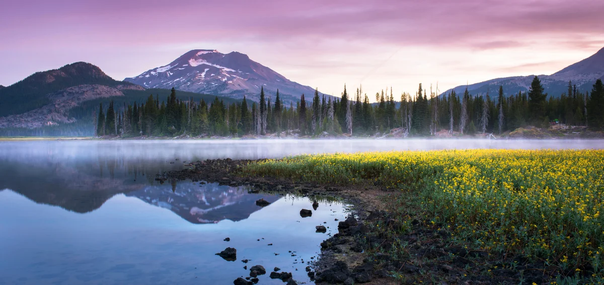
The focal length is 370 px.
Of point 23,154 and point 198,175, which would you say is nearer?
point 198,175

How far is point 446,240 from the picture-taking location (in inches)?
404

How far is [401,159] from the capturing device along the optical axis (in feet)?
81.2

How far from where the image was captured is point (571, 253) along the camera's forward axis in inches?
328

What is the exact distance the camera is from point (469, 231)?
10.6 m

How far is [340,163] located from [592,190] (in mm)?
15381

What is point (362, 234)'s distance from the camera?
11.8 metres

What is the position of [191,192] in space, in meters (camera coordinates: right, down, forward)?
(-7.14, 3.19, 23.56)

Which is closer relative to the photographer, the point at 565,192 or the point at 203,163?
the point at 565,192

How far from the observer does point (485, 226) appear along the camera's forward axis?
10711 millimetres

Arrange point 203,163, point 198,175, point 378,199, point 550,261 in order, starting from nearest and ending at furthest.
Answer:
point 550,261
point 378,199
point 198,175
point 203,163

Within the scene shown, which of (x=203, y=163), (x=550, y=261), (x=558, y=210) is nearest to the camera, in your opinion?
(x=550, y=261)

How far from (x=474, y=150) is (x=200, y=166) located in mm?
26787

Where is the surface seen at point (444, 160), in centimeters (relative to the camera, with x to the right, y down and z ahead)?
(941, 118, 2423)

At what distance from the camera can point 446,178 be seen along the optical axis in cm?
1719

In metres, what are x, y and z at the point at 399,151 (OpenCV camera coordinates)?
(8.93, 0.85, 33.56)

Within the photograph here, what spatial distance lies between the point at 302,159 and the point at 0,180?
2605 centimetres

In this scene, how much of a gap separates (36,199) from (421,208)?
22.4 meters

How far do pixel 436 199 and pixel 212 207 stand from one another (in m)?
10.7

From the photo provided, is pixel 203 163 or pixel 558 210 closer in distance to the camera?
pixel 558 210

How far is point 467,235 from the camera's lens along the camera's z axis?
408 inches

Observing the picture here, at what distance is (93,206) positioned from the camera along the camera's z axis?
19578 mm

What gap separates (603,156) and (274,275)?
82.5ft
